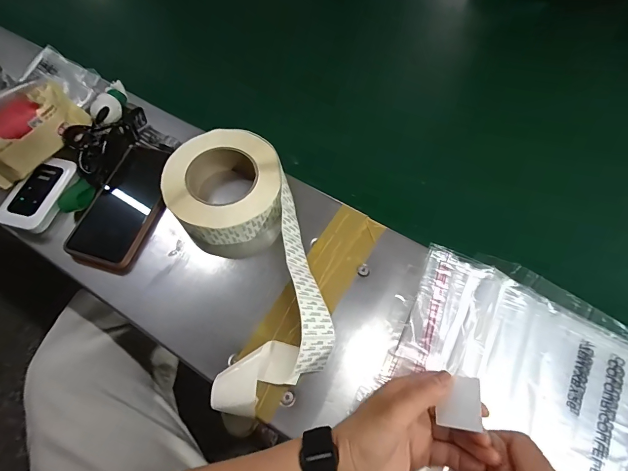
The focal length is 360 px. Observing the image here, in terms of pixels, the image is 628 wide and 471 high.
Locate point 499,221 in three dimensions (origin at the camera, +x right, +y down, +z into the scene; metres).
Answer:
(0.278, -0.020, 0.538)

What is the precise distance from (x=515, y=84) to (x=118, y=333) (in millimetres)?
832

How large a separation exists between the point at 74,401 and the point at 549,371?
0.519 meters

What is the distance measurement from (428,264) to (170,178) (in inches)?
11.70

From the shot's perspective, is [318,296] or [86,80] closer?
[318,296]

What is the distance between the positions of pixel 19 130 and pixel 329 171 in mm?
393

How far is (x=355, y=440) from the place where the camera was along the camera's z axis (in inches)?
10.38

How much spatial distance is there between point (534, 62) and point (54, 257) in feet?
2.798

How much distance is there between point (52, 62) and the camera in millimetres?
476

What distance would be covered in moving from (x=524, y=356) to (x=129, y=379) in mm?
464

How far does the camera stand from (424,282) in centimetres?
35.5

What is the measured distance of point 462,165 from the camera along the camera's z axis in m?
0.648

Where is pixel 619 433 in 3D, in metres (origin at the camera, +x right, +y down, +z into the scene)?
(0.269, 0.174, 0.316)

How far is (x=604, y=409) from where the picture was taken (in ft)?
1.069

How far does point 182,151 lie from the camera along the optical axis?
41.7cm

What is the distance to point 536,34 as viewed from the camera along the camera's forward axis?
0.682 m

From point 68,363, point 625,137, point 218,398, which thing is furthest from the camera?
point 625,137

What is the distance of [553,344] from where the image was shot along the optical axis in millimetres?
352

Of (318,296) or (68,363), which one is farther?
(68,363)

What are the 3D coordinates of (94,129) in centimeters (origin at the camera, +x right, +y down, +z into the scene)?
(-27.5, -13.2, 44.8)

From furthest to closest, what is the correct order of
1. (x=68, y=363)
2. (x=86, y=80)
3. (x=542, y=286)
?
(x=86, y=80)
(x=68, y=363)
(x=542, y=286)

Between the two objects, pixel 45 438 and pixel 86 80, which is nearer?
pixel 45 438

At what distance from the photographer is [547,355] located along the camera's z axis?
34.7cm
